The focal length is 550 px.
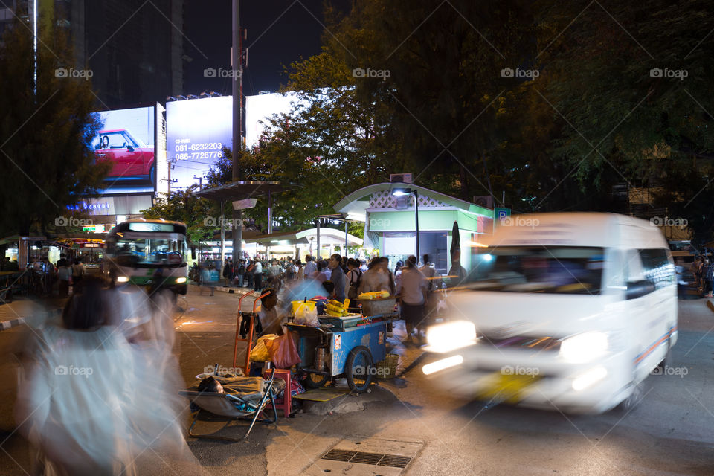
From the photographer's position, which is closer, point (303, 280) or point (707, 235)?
point (303, 280)

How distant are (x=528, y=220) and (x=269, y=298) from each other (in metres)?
3.63

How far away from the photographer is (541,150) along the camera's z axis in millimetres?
24391

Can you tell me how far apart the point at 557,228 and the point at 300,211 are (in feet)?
97.4

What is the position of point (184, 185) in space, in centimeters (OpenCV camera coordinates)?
(-1859, -564, 5862)

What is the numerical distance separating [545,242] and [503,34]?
51.2 ft

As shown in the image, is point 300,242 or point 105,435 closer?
point 105,435

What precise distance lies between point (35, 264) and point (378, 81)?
1666 centimetres

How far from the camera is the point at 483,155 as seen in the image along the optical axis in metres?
22.0

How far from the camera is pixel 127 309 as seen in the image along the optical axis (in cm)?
351

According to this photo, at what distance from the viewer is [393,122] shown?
2131 cm

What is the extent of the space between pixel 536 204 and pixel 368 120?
31.4 ft

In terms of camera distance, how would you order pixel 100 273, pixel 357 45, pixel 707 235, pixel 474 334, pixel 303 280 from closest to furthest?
pixel 100 273
pixel 474 334
pixel 303 280
pixel 357 45
pixel 707 235

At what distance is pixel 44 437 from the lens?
2.74 m

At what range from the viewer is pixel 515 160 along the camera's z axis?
2678 cm

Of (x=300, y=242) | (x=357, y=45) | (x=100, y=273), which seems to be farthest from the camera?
(x=300, y=242)

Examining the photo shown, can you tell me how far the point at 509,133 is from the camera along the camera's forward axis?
2222 cm

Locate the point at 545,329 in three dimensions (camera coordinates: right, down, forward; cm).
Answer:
(196, 95, 566)

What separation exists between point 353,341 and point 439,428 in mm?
1609

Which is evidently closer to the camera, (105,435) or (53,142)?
(105,435)

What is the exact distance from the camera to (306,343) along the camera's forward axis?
6.58 m

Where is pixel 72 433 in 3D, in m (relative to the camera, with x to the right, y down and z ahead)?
(-1.43, 0.98, 2.74)

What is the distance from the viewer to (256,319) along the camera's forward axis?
22.8 feet
